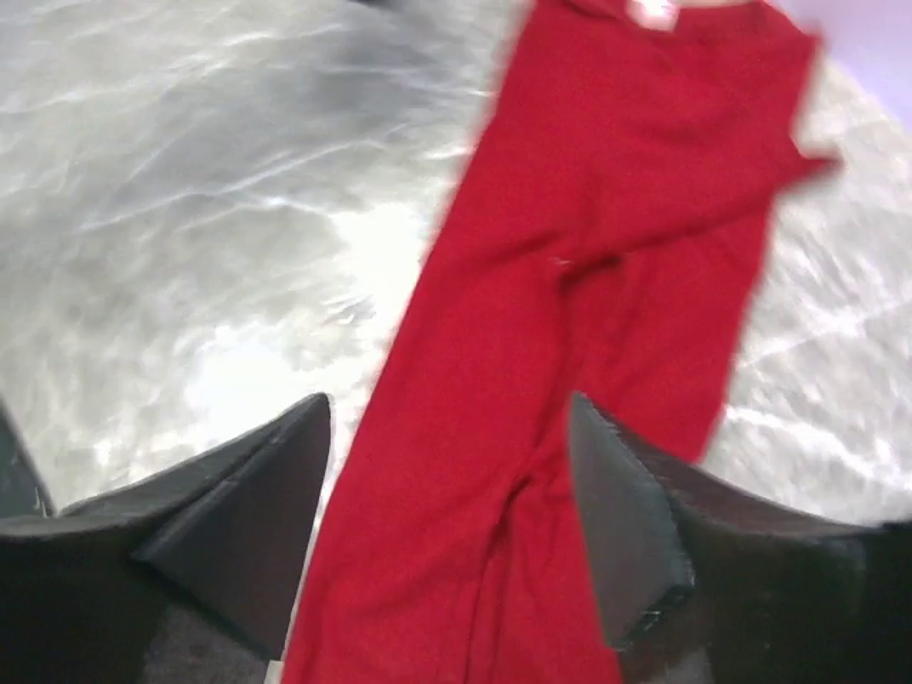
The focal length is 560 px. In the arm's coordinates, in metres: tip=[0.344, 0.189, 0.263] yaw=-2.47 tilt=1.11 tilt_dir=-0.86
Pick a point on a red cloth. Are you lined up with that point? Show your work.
Red cloth: at (593, 264)
Going straight down, the gripper lands at: (491, 448)
Error right in the image ≈ 0.076 m
Error up in the image ≈ 0.135 m
Image right, in the arm's axes = (cos(yaw), sin(yaw)) = (cos(-2.47), sin(-2.47)) = (-0.783, -0.622)
Image up, in the arm's axes = (-sin(yaw), cos(yaw)) = (0.622, -0.783)
Move = error right × image right + error up × image up = 0.076 × (-0.783, -0.622) + 0.135 × (0.622, -0.783) = (0.024, -0.153) m
Target = tip + move = (0.344, 0.189) + (0.024, -0.153) = (0.368, 0.036) m
Length of the move = √(0.024² + (-0.153)²) = 0.155 m
Lined up (within 0.02 m)? 0.155 ≥ 0.02, so no
